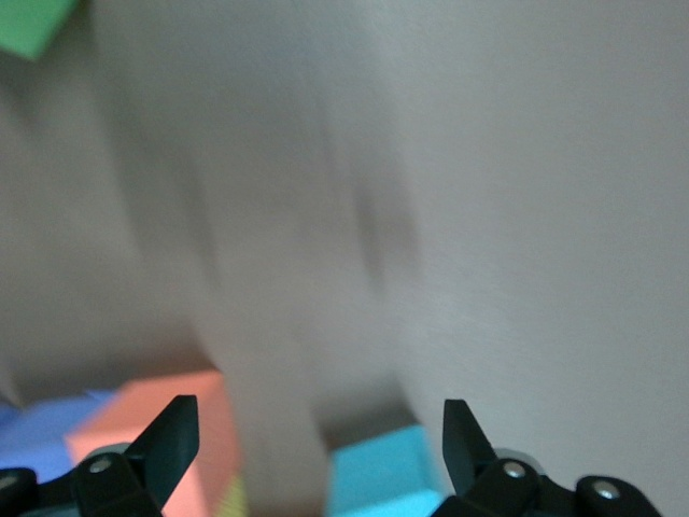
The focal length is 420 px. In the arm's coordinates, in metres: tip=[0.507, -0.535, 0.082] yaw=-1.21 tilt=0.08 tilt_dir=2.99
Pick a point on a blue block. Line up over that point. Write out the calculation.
Blue block: at (385, 476)
Spot straight below the gripper: (336, 342)
Error right in the image ≈ 0.028 m
Error up in the image ≈ -0.059 m
Image right, in the arm's axes = (cos(yaw), sin(yaw)) = (cos(-1.21), sin(-1.21)) = (0.353, -0.936)
Image up, in the arm's axes = (-sin(yaw), cos(yaw)) = (0.936, 0.353)
Move = error right × image right + error up × image up = 0.028 × (0.353, -0.936) + (-0.059) × (0.936, 0.353) = (-0.045, -0.047) m
Target = tip + move = (0.507, -0.535) + (-0.045, -0.047) = (0.462, -0.582) m
Length of the move = √((-0.045)² + (-0.047)²) = 0.065 m
Already lined up (within 0.02 m)? 0.065 ≥ 0.02, so no
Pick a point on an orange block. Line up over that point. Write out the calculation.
Orange block: at (142, 399)
Spot straight below the gripper: (336, 342)
Error right in the image ≈ -0.112 m
Error up in the image ≈ -0.026 m
Image right, in the arm's axes = (cos(yaw), sin(yaw)) = (cos(-1.21), sin(-1.21)) = (0.353, -0.936)
Image up, in the arm's axes = (-sin(yaw), cos(yaw)) = (0.936, 0.353)
Move = error right × image right + error up × image up = -0.112 × (0.353, -0.936) + (-0.026) × (0.936, 0.353) = (-0.064, 0.096) m
Target = tip + move = (0.507, -0.535) + (-0.064, 0.096) = (0.443, -0.439) m
Length of the move = √((-0.064)² + 0.096²) = 0.115 m
Already lined up (within 0.02 m)? 0.115 ≥ 0.02, so no
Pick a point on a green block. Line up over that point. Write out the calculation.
Green block: at (29, 22)
Spot straight below the gripper: (336, 342)
Error right in the image ≈ -0.151 m
Error up in the image ≈ 0.179 m
Image right, in the arm's axes = (cos(yaw), sin(yaw)) = (cos(-1.21), sin(-1.21)) = (0.353, -0.936)
Image up, in the arm's axes = (-sin(yaw), cos(yaw)) = (0.936, 0.353)
Move = error right × image right + error up × image up = -0.151 × (0.353, -0.936) + 0.179 × (0.936, 0.353) = (0.114, 0.205) m
Target = tip + move = (0.507, -0.535) + (0.114, 0.205) = (0.621, -0.330) m
Length of the move = √(0.114² + 0.205²) = 0.235 m
Already lined up (within 0.02 m)? 0.235 ≥ 0.02, so no
